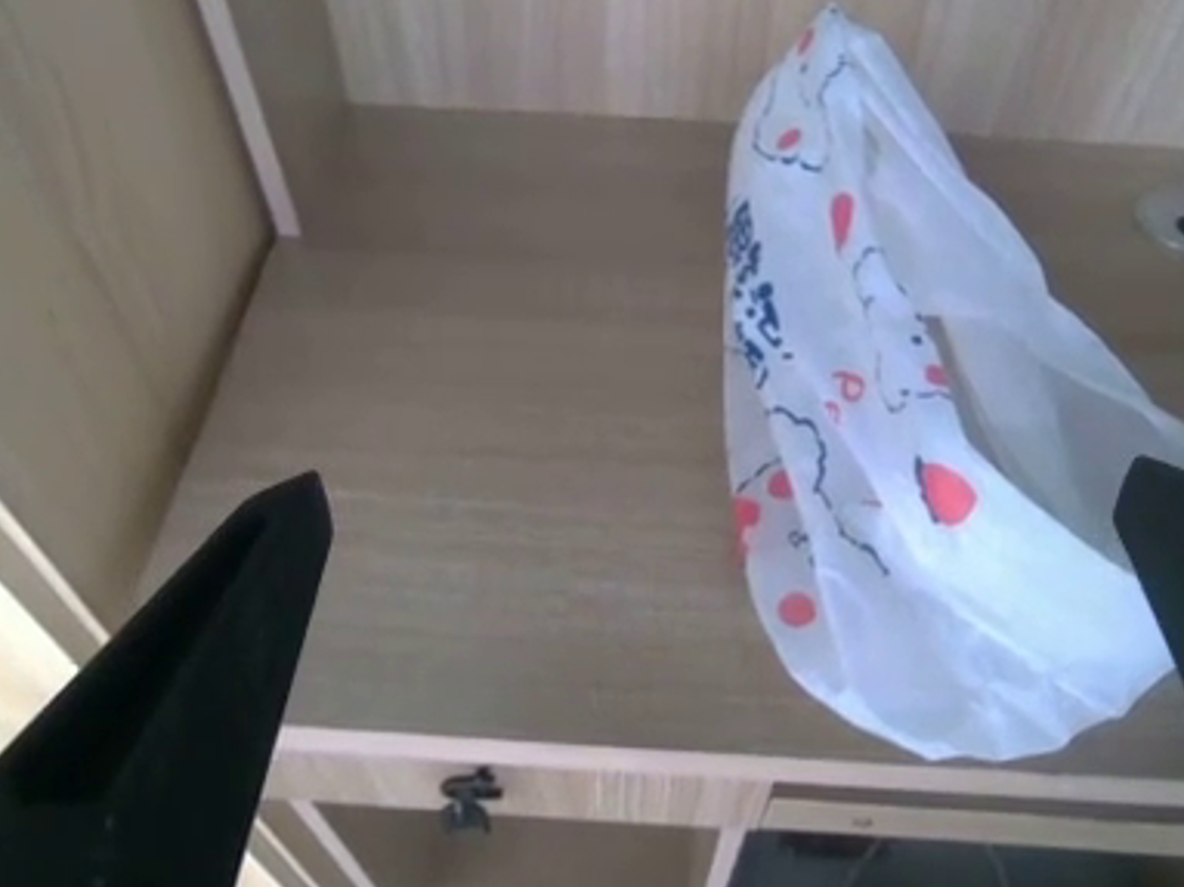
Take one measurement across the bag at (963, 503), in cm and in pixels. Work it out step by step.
Actual size ≈ 28.9 cm
Edges: (727, 231), (1135, 701)
Apparent size = √((1135 - 727)² + (701 - 231)²) = 622 px
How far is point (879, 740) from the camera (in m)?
0.455
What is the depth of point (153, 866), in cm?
8.6
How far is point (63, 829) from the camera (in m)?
0.078
